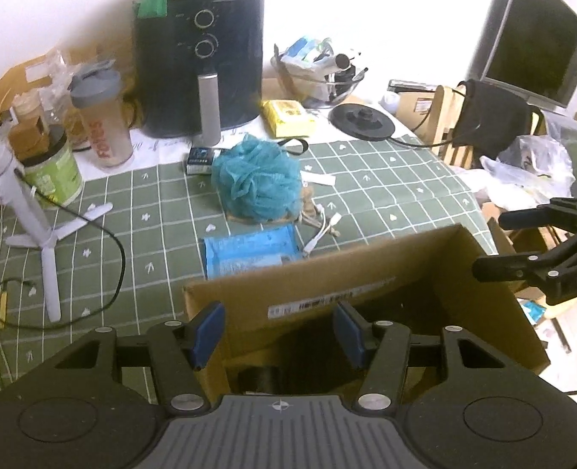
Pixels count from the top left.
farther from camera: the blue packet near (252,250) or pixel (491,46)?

Pixel (491,46) is the farther one.

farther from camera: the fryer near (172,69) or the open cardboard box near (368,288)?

The fryer is the farther one.

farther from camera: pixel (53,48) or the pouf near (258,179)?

Pixel (53,48) is the farther one.

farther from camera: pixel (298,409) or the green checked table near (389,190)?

The green checked table near (389,190) is the farther one.

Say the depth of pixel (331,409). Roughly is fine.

I'd say 6 cm.

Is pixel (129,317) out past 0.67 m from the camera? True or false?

False

